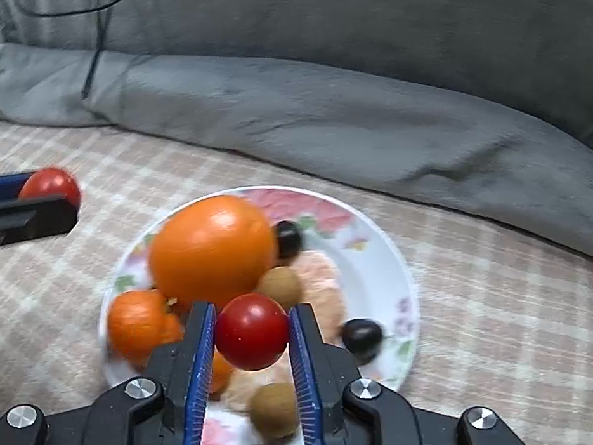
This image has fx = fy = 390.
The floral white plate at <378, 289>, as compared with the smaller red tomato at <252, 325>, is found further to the right in the image.
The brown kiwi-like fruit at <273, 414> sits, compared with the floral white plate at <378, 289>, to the left in the photo.
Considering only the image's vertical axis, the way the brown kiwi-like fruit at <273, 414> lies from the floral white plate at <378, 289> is down.
